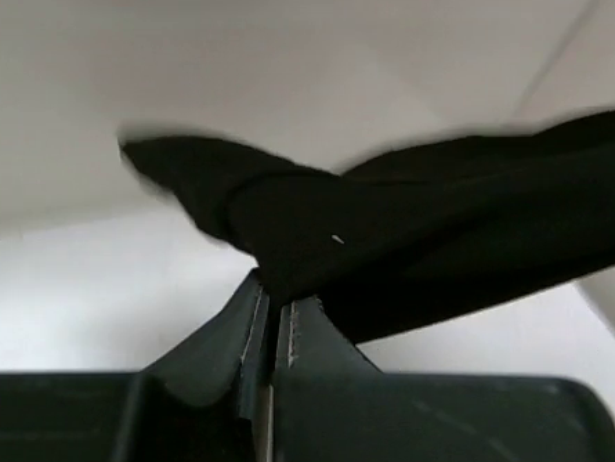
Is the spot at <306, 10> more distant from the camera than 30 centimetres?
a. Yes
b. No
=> a
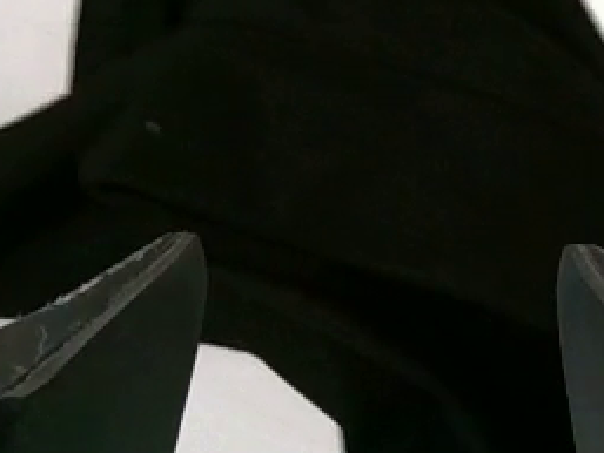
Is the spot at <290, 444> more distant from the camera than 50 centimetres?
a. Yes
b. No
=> b
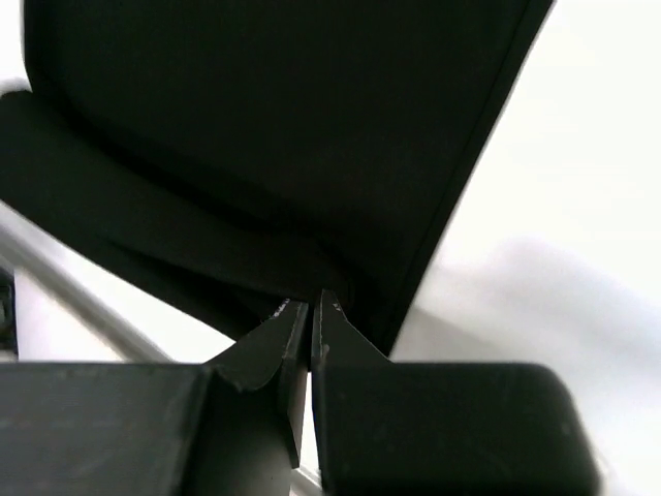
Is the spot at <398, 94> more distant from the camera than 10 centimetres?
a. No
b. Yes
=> b
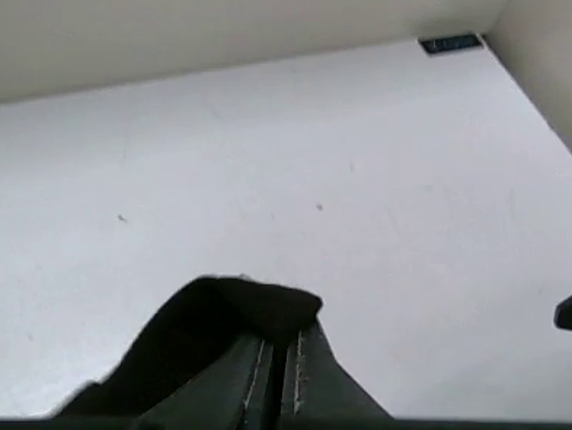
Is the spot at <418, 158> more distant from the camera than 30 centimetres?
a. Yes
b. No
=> a
